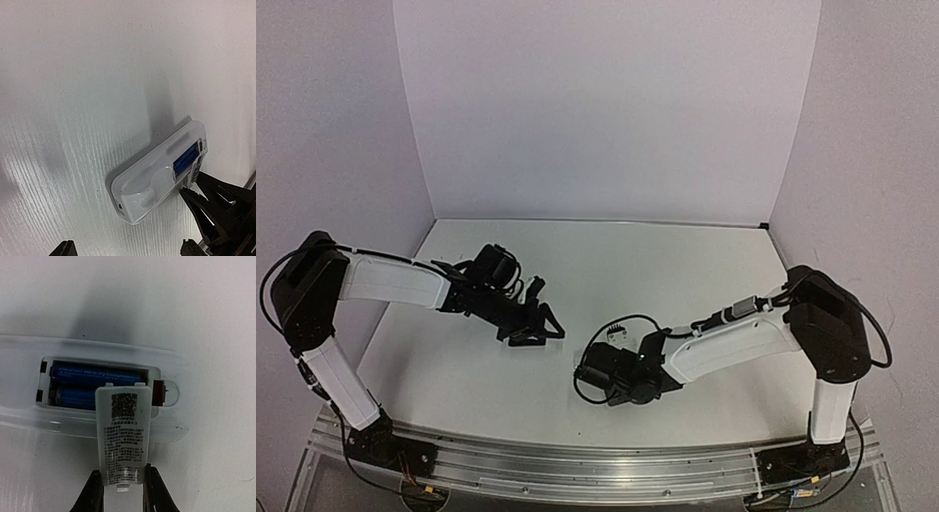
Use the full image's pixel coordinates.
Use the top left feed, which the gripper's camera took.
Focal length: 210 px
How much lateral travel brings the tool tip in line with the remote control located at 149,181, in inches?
Right: 0.7 in.
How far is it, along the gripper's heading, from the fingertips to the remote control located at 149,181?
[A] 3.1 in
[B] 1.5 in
[A]
